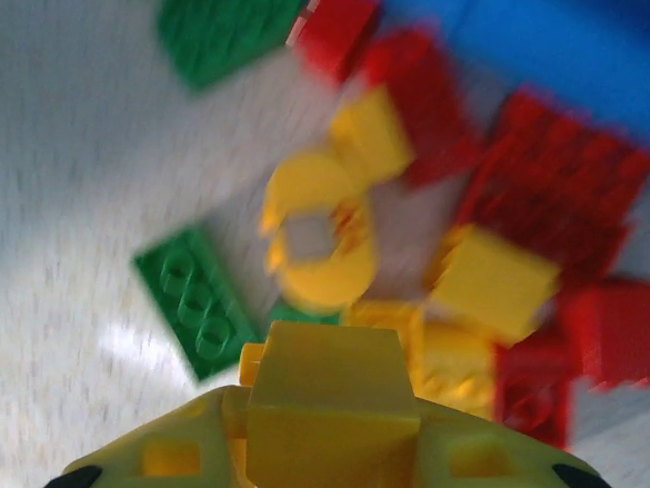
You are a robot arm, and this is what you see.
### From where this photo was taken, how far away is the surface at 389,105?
~175 millimeters

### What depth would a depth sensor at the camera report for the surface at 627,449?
~202 millimeters

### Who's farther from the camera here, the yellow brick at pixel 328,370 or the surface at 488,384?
the surface at 488,384

